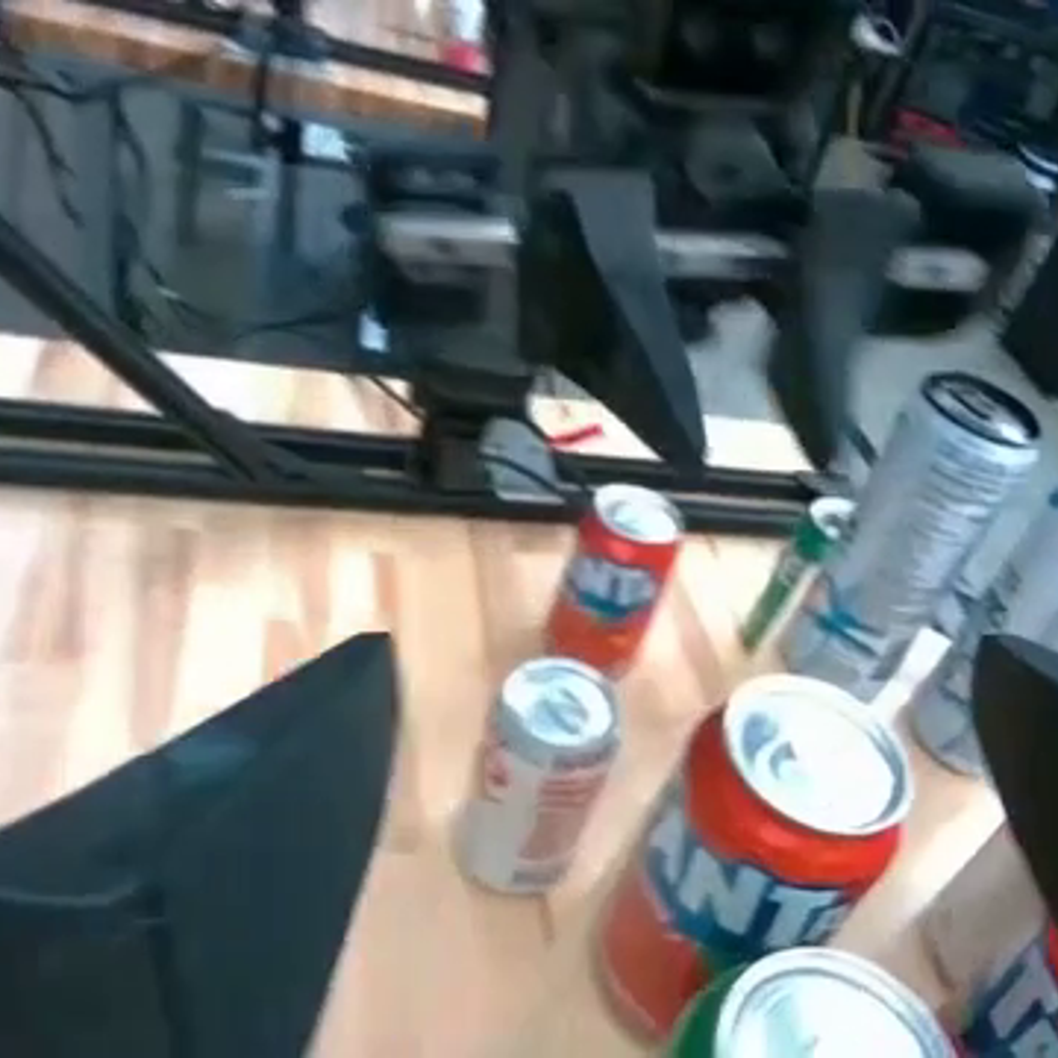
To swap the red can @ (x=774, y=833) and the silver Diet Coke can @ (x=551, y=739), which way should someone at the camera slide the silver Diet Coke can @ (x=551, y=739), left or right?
right
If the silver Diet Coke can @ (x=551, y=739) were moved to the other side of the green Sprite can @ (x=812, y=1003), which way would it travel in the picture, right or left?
right
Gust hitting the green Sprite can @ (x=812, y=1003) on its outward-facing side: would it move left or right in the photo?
left
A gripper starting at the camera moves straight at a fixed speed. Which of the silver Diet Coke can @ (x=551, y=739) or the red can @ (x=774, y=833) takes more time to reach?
the silver Diet Coke can
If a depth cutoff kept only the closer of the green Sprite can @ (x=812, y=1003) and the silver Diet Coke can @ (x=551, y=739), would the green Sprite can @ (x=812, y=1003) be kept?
yes
